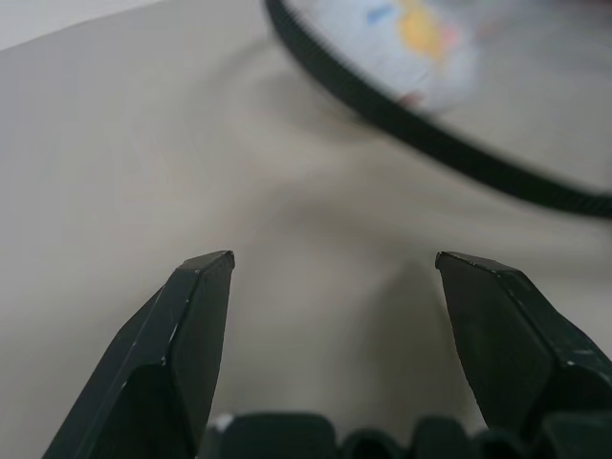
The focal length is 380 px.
Prompt: What's the camera depth reading for point (191, 289)? A rough figure will do.
Response: about 7 cm

Prompt: depth from camera for point (354, 298)
A rough figure will do.
Response: about 11 cm

Prompt: Q: distance between point (557, 338) and point (354, 298)? A rough figure will do.
Response: about 6 cm

